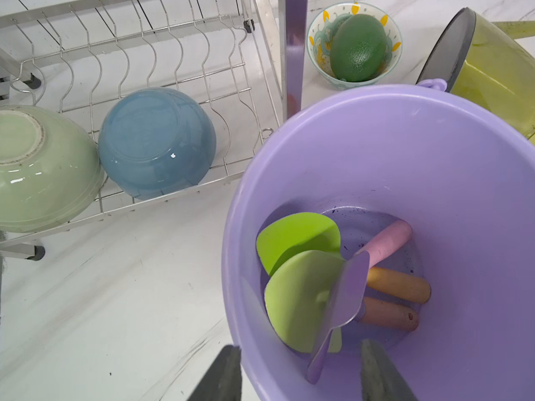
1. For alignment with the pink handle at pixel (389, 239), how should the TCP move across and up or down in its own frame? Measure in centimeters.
9.8 cm right and 8.0 cm down
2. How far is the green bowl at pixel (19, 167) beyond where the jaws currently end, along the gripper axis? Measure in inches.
roughly 5.9 in
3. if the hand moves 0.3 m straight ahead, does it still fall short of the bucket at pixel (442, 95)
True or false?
false
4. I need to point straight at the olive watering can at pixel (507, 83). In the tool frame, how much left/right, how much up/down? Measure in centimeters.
21.4 cm right and 5.1 cm up
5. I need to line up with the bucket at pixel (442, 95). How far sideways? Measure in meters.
0.096 m right
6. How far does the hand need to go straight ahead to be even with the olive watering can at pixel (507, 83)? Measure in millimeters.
roughly 235 mm
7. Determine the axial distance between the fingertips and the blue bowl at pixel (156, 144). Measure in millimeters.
roughly 190 mm
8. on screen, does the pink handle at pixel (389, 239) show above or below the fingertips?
above
